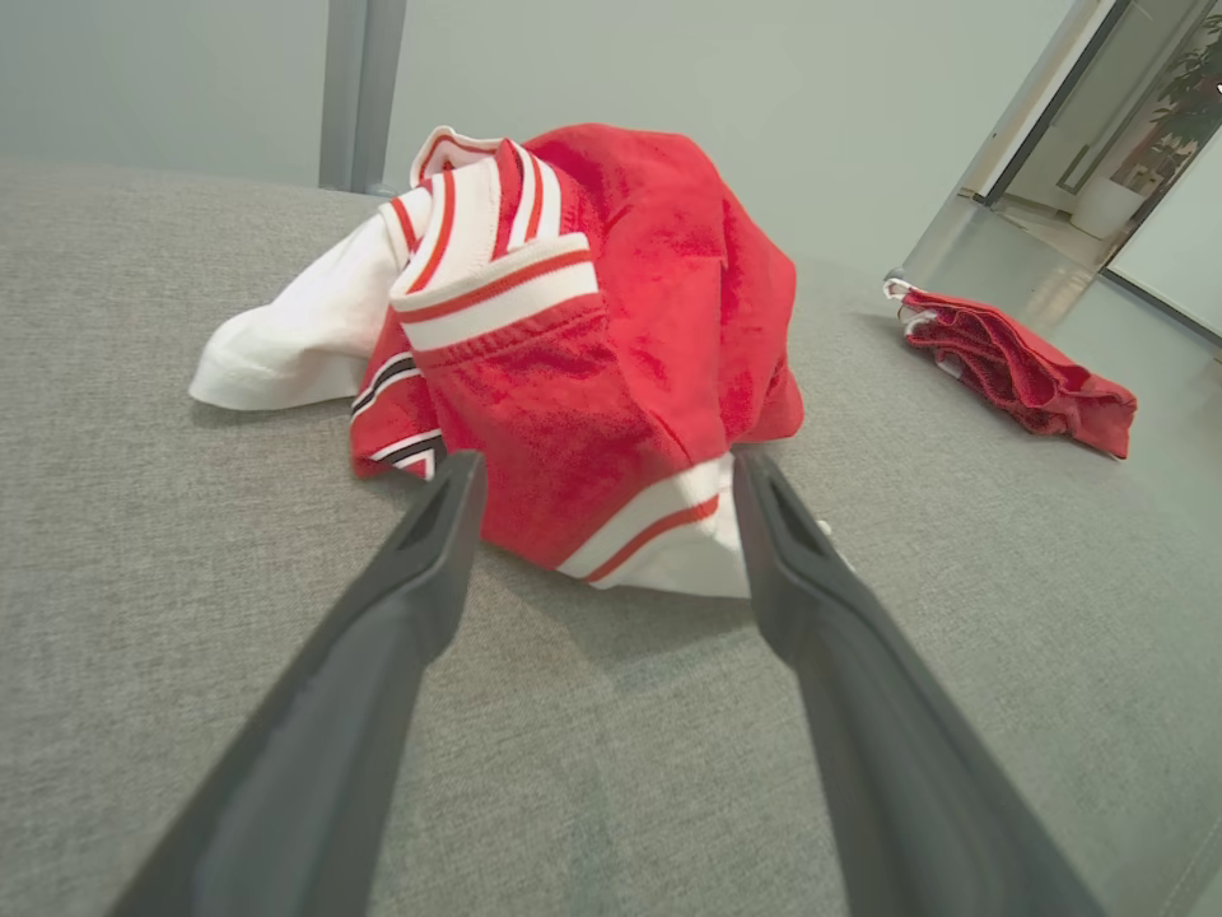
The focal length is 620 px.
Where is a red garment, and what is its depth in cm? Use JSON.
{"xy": [1062, 399], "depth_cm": 39.0}
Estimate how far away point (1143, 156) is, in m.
3.575
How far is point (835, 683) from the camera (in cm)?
7.0
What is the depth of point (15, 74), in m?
0.486
